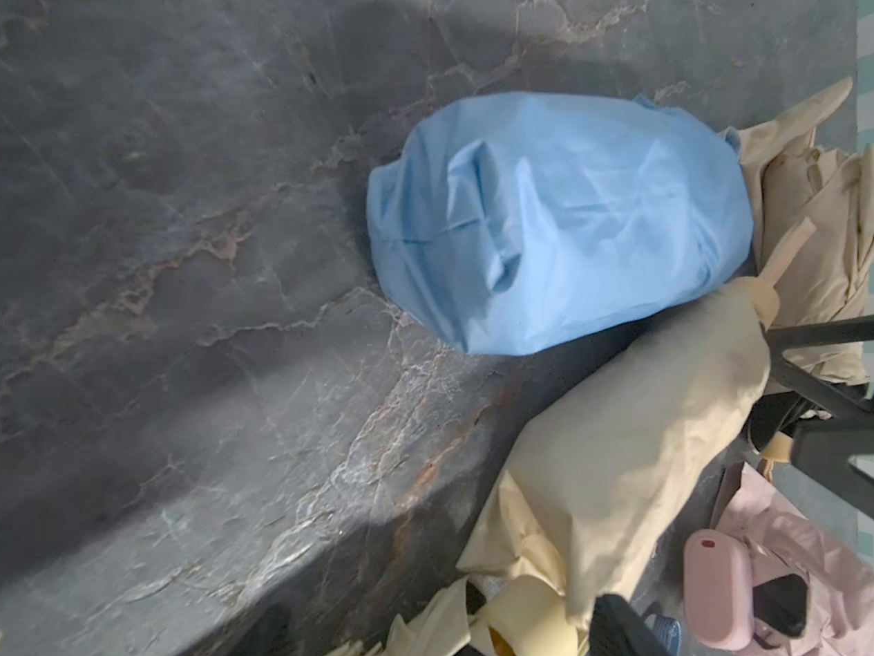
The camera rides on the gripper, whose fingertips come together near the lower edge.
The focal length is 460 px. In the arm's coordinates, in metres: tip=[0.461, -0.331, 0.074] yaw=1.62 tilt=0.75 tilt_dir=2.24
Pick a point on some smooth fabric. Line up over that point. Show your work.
Smooth fabric: at (559, 215)
Spot straight below the gripper: (330, 541)
Gap right in the picture ≈ 0.036 m
Gap up in the picture ≈ 0.083 m
Picture right, in the arm's axes = (cos(yaw), sin(yaw)) = (cos(1.62), sin(1.62)) = (-0.049, 0.999)
Picture up, in the arm's axes = (-sin(yaw), cos(yaw)) = (-0.999, -0.049)
Move = gap right × picture right + gap up × picture up = 0.036 × (-0.049, 0.999) + 0.083 × (-0.999, -0.049) = (-0.085, 0.032) m
New position = tip + move = (0.461, -0.331) + (-0.085, 0.032) = (0.376, -0.299) m
Distance to move = √((-0.085)² + 0.032²) = 0.091 m
Lined up before moving (within 0.02 m)? 0.091 ≥ 0.02, so no
